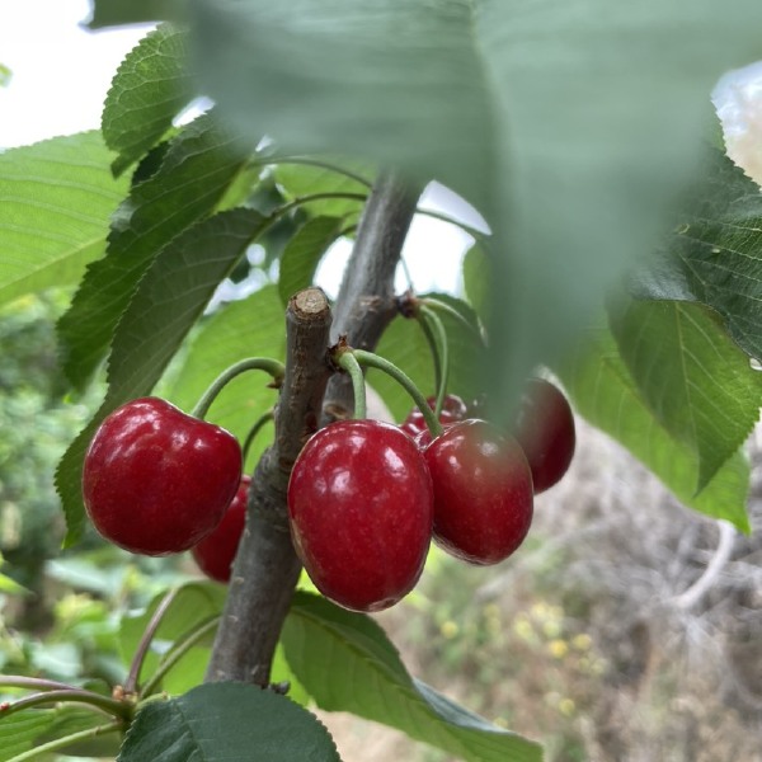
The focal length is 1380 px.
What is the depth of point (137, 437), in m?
0.216
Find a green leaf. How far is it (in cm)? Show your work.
Location: (160, 327)
Endpoints: (66, 540), (234, 210)
Size in the image = √((234 - 66)² + (540 - 210)²) = 370 px
Real size ≈ 6.5 cm
Depth = focal length · real size / size in the image = 1380 · 6.5 / 370 = 24.2 cm
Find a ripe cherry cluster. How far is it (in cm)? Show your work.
Location: (334, 490)
Endpoints: (83, 494), (567, 467)
Size in the image = √((567 - 83)² + (494 - 467)²) = 485 px
Real size ≈ 7.5 cm
Depth = focal length · real size / size in the image = 1380 · 7.5 / 485 = 21.3 cm
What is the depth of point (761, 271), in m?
0.198
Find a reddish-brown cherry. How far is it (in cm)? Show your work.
Location: (479, 492)
Endpoints: (467, 419), (490, 563)
Size in the image = √((490 - 467)² + (563 - 419)²) = 146 px
Real size ≈ 2.2 cm
Depth = focal length · real size / size in the image = 1380 · 2.2 / 146 = 20.8 cm
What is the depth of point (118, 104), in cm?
23.9
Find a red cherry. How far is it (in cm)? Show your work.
Location: (362, 512)
Endpoints: (354, 421), (367, 608)
Size in the image = √((367 - 354)² + (608 - 421)²) = 187 px
Real size ≈ 2.7 cm
Depth = focal length · real size / size in the image = 1380 · 2.7 / 187 = 19.9 cm
